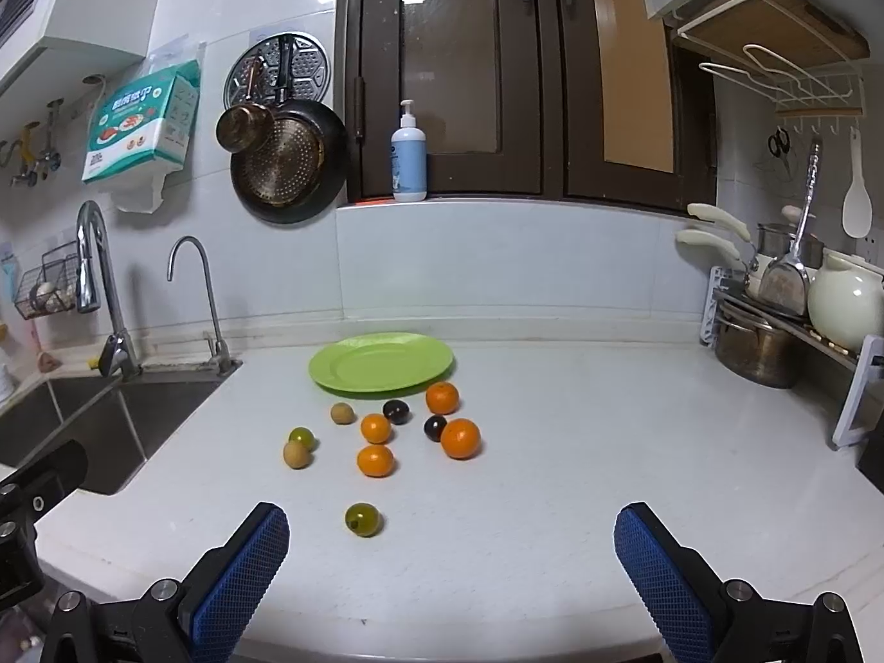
**Question:** What 3D move in camera directions (left/right, up/down, forward/back) takes the dark fruit at (433, 427) to the position of the orange fruit at (462, 439)?
(A) right 3.0 cm, down 0.7 cm, back 3.8 cm
(B) left 3.0 cm, down 0.7 cm, back 3.8 cm
**Answer:** (A) right 3.0 cm, down 0.7 cm, back 3.8 cm

**Question:** If the tap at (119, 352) were picked up and set down at the orange fruit at (462, 439), which way would it have moved across the image: left or right?
(A) right
(B) left
**Answer:** (A) right

**Question:** Moving the green plate at (366, 364) horizontally to reach the tap: right or left?
(A) right
(B) left
**Answer:** (B) left

**Question:** Does the tap have to move farther from or closer to the camera to get to the orange fruit at (462, 439)?
(A) farther
(B) closer
**Answer:** (B) closer

